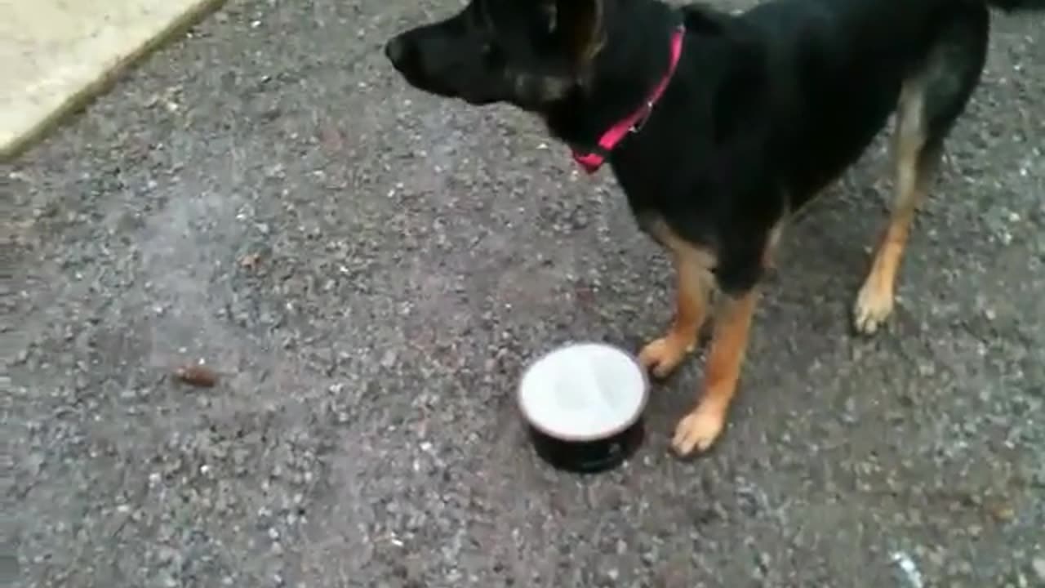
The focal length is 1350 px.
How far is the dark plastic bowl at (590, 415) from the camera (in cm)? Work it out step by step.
Endpoints: (516, 399), (648, 399)
Real size: about 23.1 cm
Size in the image = 648 - 516 = 132 px
Distance from the camera = focal length * real size / size in the image = 1350 * 23.1 / 132 = 236.3 cm
